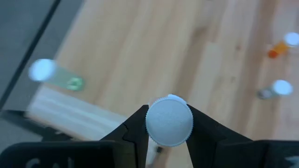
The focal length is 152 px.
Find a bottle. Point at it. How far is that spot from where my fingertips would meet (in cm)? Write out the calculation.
Where the fingertips would meet: pixel (165, 111), depth ≈ 11.0 cm
Bottle: pixel (169, 121), depth ≈ 8.0 cm
Ahead = object depth - fingertip depth = 8.0 - 11.0 = -3.0 cm
Right of the fingertips ≈ 0.0 cm
Down from the fingertips ≈ 0.0 cm
Straight-line distance = √(ahead² + right² + down²) = √((-3.0)² + 0.0² + 0.0²) = 3.0 cm
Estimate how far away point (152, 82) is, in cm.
20.6
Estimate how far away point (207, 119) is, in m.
0.08
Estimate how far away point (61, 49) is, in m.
0.24
